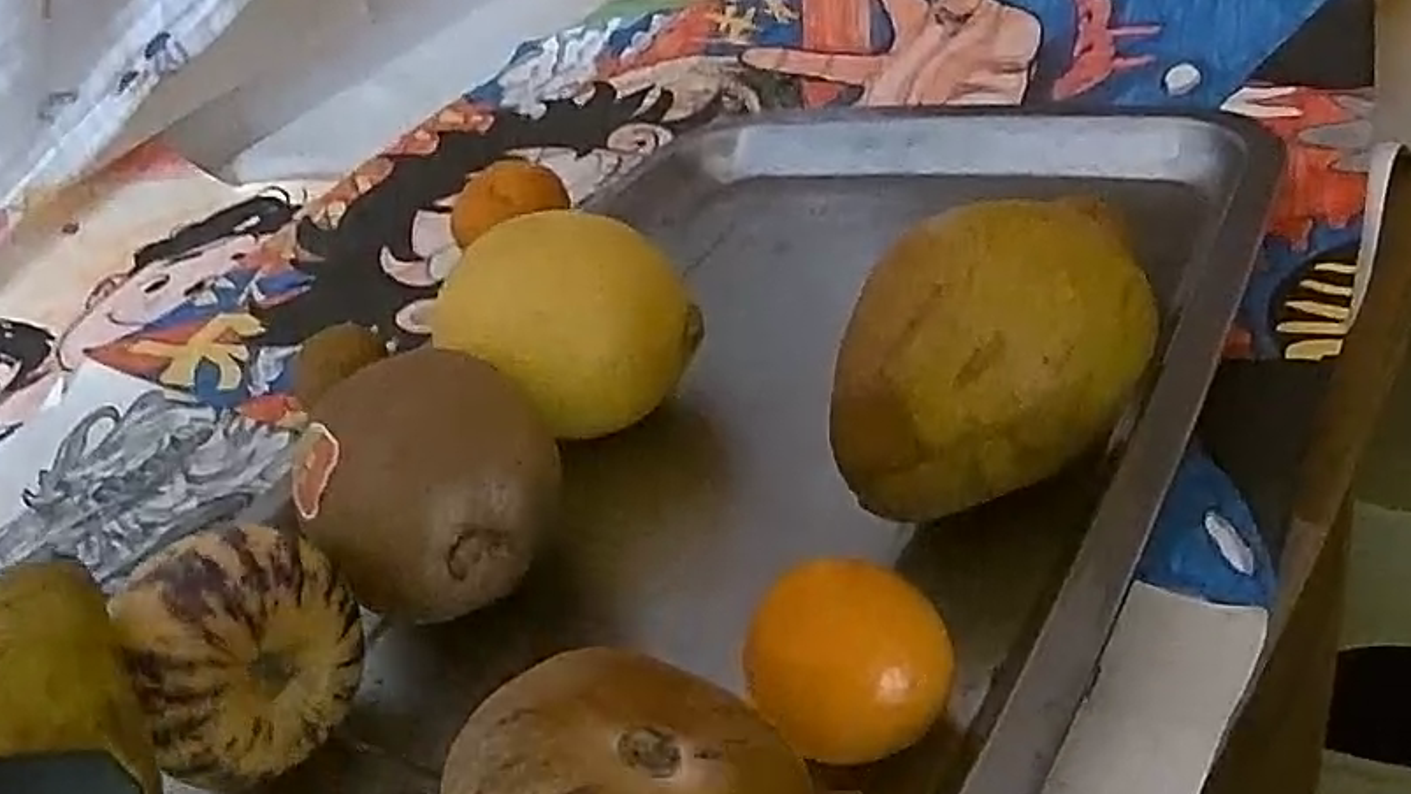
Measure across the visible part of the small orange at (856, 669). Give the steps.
Real span ≈ 3.4 cm
Edges: (773, 586), (922, 735)
Apparent span = √((922 − 773)² + (735 − 586)²) = 211 px
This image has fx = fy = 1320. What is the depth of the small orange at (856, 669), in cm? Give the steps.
Depth = focal length × real span / apparent span = 1320 × 3.4 / 211 = 21.3 cm
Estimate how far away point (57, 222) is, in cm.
52.7
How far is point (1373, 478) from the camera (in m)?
0.595
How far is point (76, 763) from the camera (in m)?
0.180
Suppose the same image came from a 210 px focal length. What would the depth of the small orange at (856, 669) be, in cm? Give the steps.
Depth = focal length × real span / apparent span = 210 × 3.4 / 211 = 3.4 cm
